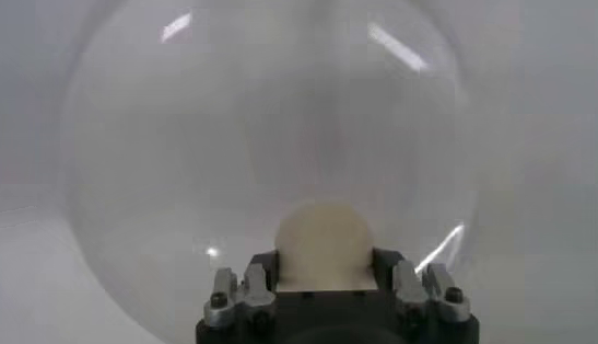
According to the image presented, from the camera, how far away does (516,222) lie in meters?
0.327

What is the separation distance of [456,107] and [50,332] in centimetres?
38.9

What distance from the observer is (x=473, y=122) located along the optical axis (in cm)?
32.6

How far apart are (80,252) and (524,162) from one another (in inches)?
15.69

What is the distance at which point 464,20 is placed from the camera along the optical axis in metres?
0.331

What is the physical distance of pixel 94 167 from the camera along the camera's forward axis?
298mm

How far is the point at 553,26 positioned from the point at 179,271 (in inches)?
16.16

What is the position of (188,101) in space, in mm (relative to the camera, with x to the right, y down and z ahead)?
(-91, -58, 305)

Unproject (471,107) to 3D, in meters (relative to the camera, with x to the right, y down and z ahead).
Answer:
(0.159, -0.059, 0.326)

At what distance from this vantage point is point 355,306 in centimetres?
15.0

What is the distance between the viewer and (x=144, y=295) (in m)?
0.297

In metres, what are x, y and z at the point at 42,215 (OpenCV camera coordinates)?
(-0.206, 0.035, 0.301)

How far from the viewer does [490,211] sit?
325mm

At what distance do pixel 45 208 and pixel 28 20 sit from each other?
154mm

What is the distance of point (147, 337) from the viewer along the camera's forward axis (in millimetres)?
297

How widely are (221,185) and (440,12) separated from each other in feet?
0.828

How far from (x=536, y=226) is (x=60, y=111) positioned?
432 millimetres

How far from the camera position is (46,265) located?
11.74 inches
